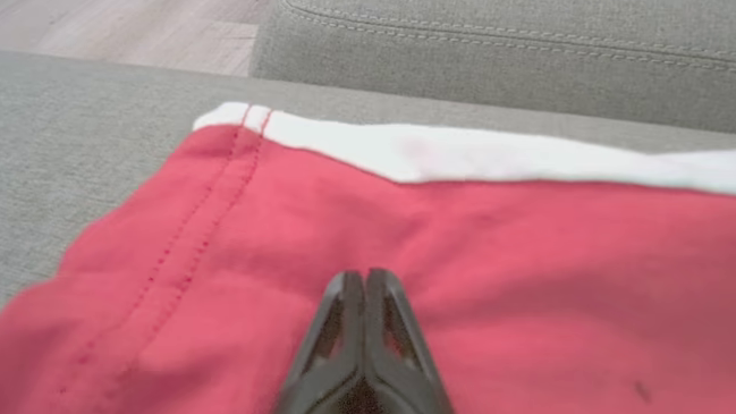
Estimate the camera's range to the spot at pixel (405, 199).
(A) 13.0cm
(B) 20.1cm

A

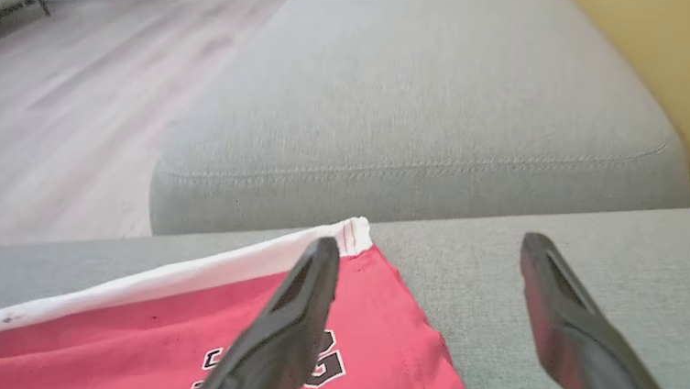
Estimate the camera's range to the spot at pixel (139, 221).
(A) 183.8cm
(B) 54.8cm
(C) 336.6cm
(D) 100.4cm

D

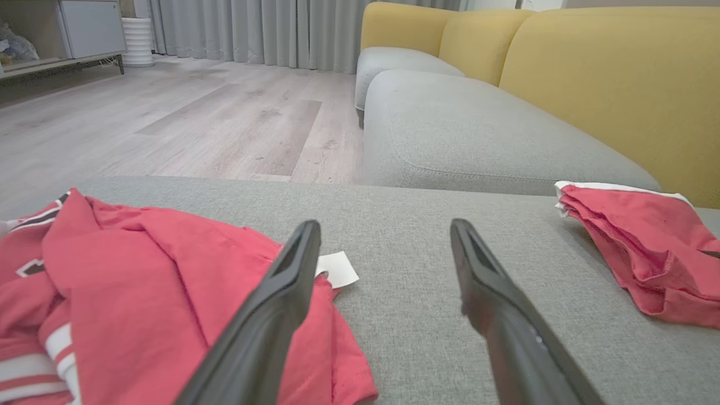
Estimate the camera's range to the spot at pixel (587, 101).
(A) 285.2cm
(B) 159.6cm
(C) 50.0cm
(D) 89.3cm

D

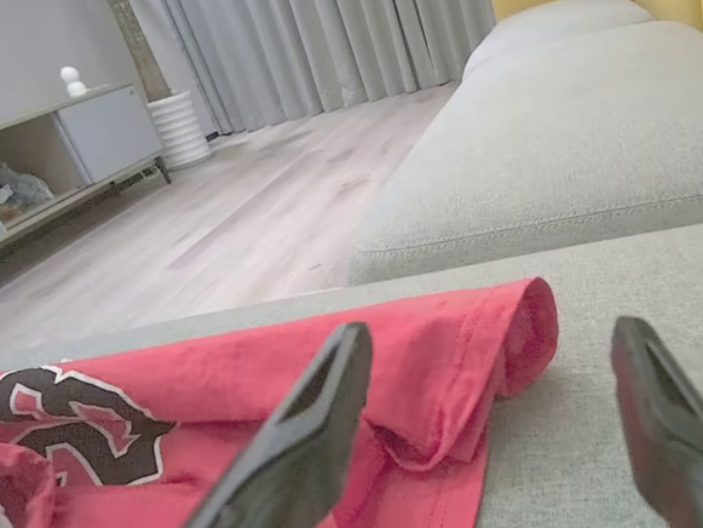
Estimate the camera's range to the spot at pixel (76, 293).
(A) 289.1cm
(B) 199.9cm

B

